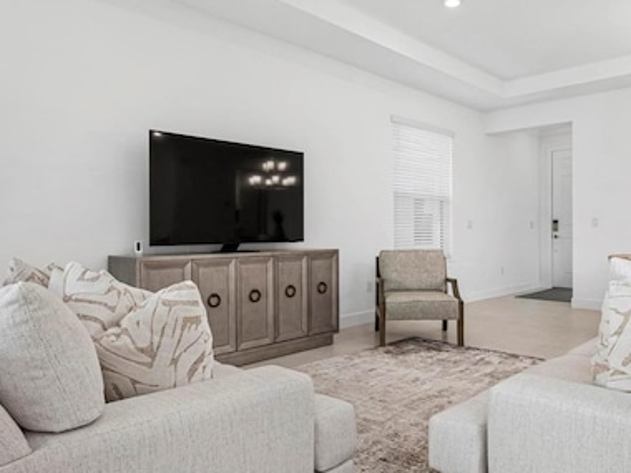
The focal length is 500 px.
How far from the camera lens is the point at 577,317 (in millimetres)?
5670

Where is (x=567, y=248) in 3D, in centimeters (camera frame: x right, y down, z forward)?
(437, 20, 827)

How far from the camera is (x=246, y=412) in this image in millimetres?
1426

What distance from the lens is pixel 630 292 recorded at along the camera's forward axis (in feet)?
4.70

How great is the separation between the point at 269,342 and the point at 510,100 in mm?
4794

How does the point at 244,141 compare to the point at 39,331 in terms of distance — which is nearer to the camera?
the point at 39,331

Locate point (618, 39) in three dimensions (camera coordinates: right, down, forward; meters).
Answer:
(3.20, -2.08, 4.95)

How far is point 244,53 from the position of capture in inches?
176

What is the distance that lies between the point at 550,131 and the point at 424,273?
4.79 metres

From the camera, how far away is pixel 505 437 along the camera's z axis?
4.60 feet

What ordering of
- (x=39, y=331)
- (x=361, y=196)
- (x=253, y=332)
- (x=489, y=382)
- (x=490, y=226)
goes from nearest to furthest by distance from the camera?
(x=39, y=331)
(x=489, y=382)
(x=253, y=332)
(x=361, y=196)
(x=490, y=226)

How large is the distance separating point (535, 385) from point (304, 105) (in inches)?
158

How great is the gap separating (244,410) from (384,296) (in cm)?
337

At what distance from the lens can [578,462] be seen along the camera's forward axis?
4.11 feet

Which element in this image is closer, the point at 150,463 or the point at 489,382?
the point at 150,463

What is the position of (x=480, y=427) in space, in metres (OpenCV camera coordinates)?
(0.50, 0.57, 1.46)

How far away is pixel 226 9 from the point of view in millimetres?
4068

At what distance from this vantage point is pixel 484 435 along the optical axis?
146 cm

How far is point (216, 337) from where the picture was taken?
376cm

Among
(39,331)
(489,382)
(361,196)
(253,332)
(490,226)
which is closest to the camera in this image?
(39,331)

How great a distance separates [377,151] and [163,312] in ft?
14.7

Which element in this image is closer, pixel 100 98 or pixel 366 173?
pixel 100 98

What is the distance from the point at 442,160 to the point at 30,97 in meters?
4.88
